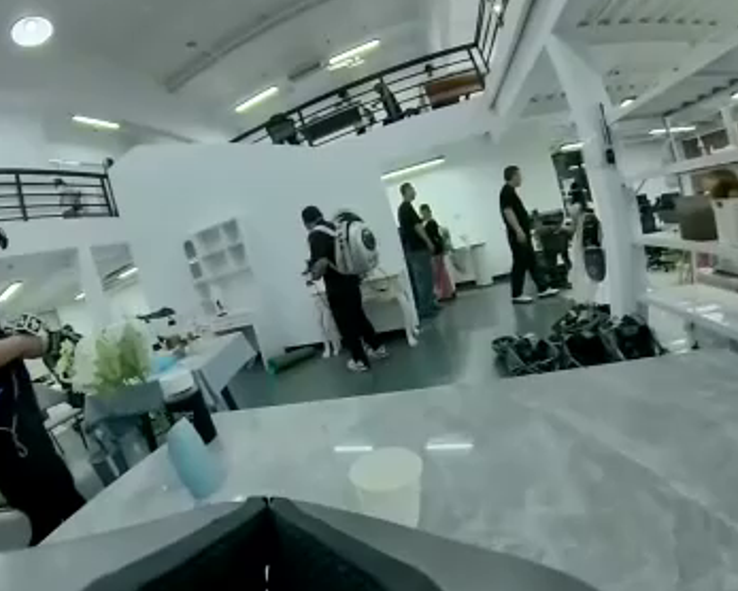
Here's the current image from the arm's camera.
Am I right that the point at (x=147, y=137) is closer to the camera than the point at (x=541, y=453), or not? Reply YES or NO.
NO

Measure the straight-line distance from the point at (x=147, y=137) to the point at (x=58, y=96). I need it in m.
1.78 m

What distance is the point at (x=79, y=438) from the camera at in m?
2.31 m

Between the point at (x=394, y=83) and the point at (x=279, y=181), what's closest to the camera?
The point at (x=279, y=181)

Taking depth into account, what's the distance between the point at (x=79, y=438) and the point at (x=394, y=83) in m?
6.62 m

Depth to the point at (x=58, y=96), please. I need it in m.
3.00 m

